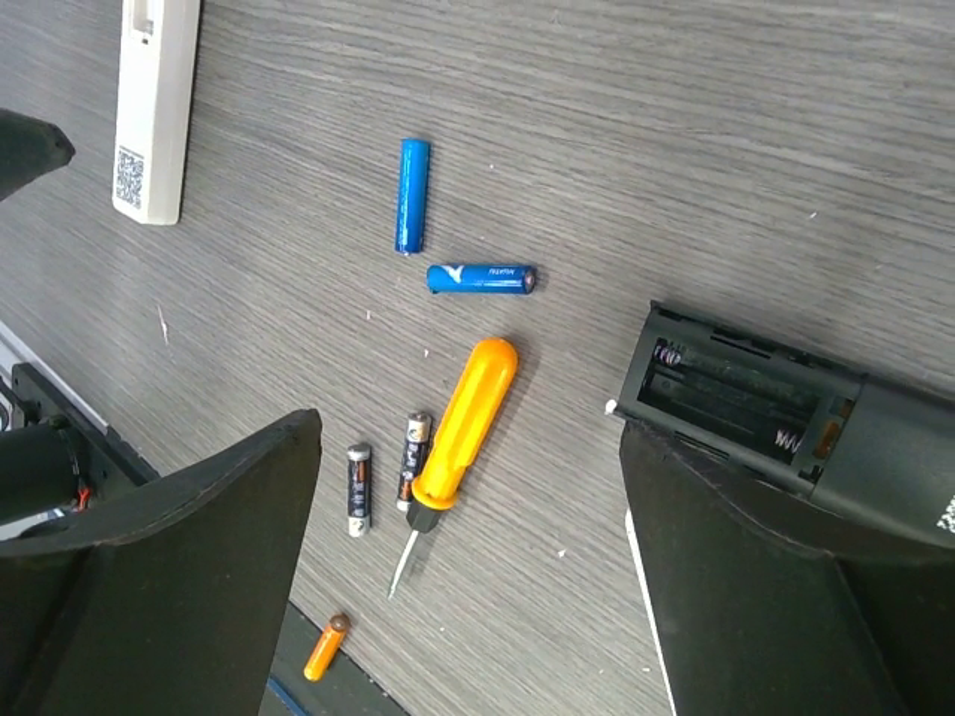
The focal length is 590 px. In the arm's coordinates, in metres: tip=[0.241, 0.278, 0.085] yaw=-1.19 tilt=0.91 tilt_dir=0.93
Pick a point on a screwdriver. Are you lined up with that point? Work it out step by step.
Screwdriver: at (482, 387)
Spot straight below the gripper: (580, 387)
Error right in the picture: about -0.031 m
Error up in the picture: about 0.000 m
Picture right, in the arm's axes = (cos(yaw), sin(yaw)) = (cos(-1.19), sin(-1.19)) = (0.372, -0.928)
Picture up, in the arm's axes = (-sin(yaw), cos(yaw)) = (0.928, 0.372)
Move = error right * picture right + error up * picture up = -0.031 * (0.372, -0.928) + 0.000 * (0.928, 0.372) = (-0.012, 0.029) m
Goal = tip + move = (0.241, 0.278) + (-0.012, 0.029) = (0.229, 0.307) m
Length of the move = sqrt((-0.012)^2 + 0.029^2) = 0.031 m
Lined up (within 0.02 m)? 0.031 >= 0.02, so no
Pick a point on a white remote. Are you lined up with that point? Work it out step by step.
White remote: at (160, 29)
Spot straight below the gripper: (580, 387)
Error right in the picture: about -0.207 m
Error up in the picture: about 0.155 m
Picture right, in the arm's axes = (cos(yaw), sin(yaw)) = (cos(-1.19), sin(-1.19)) = (0.372, -0.928)
Picture up, in the arm's axes = (-sin(yaw), cos(yaw)) = (0.928, 0.372)
Move = error right * picture right + error up * picture up = -0.207 * (0.372, -0.928) + 0.155 * (0.928, 0.372) = (0.067, 0.250) m
Goal = tip + move = (0.241, 0.278) + (0.067, 0.250) = (0.308, 0.528) m
Length of the move = sqrt(0.067^2 + 0.250^2) = 0.259 m
Lined up (within 0.02 m)? 0.259 >= 0.02, so no
